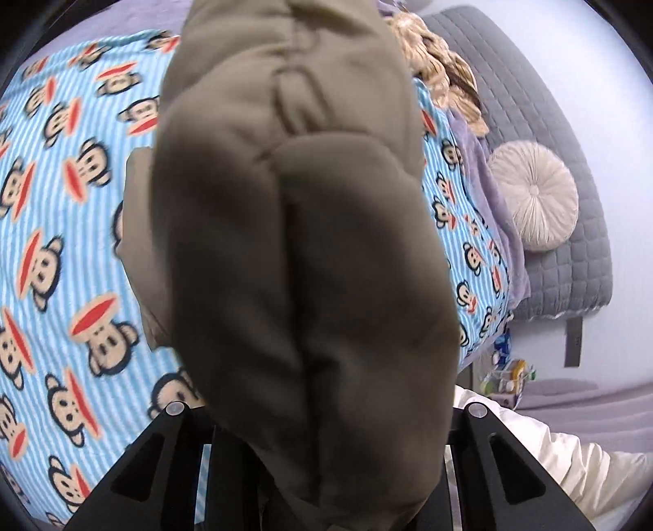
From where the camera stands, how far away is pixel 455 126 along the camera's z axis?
545 millimetres

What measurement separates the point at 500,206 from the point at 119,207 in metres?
0.858

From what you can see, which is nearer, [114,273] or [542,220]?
[114,273]

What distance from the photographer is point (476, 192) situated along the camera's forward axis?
1.984 feet

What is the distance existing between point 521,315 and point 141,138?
1208 mm

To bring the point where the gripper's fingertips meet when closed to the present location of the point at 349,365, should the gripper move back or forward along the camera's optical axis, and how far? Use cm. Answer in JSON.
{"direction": "back", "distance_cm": 8.3}

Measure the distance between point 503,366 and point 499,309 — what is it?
63.9 centimetres

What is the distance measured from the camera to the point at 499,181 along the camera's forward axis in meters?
0.611

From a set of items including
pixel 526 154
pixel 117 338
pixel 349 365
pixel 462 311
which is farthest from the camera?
pixel 526 154

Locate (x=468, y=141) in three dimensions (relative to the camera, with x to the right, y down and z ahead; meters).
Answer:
(0.402, -0.398, 0.564)

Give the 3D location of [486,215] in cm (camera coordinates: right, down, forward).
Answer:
(45.5, -18.6, 60.8)

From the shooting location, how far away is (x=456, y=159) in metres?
0.547

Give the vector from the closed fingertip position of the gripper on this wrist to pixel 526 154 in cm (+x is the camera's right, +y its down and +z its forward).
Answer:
(63.2, -43.5, 41.3)

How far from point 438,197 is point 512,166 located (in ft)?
1.260

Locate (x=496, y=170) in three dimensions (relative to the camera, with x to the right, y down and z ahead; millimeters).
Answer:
(531, -346, 617)

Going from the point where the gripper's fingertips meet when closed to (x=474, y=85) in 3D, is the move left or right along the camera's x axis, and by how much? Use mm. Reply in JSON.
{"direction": "right", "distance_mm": 517}

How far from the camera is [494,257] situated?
58.5 centimetres

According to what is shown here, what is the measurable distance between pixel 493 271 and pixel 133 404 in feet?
2.410

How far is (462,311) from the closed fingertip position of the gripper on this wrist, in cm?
44.9

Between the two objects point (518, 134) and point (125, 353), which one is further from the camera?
point (518, 134)

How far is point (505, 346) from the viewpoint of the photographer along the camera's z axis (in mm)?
956

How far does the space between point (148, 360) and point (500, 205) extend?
858 millimetres

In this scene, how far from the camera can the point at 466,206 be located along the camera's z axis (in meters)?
0.566

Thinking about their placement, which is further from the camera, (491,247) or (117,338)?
(491,247)

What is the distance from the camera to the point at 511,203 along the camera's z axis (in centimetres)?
60.1

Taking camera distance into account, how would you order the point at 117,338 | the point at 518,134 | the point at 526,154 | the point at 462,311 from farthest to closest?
the point at 518,134
the point at 526,154
the point at 462,311
the point at 117,338

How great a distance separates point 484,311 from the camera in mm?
515
